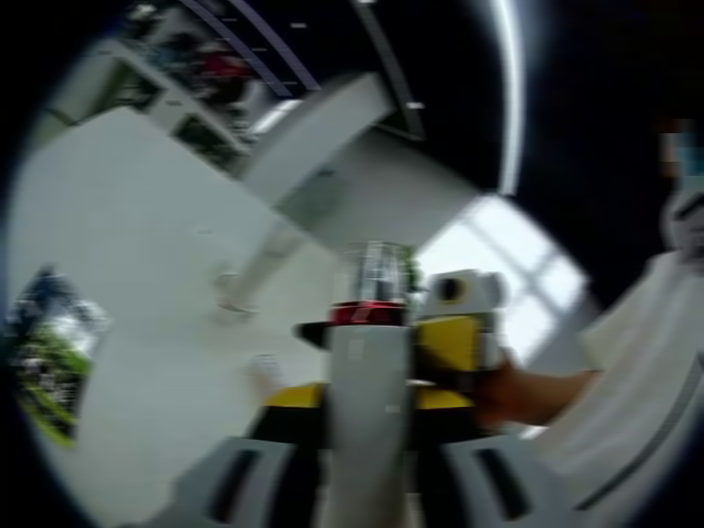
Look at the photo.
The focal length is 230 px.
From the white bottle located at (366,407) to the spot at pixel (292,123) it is 9.3 feet.
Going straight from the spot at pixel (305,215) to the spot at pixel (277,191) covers 2.4 feet.
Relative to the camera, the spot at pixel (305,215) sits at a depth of 10.8 feet.
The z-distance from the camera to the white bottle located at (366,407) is 0.3 feet.
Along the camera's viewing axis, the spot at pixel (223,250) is 1.5 feet out.
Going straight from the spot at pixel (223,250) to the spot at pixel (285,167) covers 7.9 feet.
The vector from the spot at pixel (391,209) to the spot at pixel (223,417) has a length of 9.6 feet.
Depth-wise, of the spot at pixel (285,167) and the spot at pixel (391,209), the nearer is the spot at pixel (285,167).
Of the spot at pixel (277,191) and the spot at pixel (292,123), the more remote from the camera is the spot at pixel (277,191).
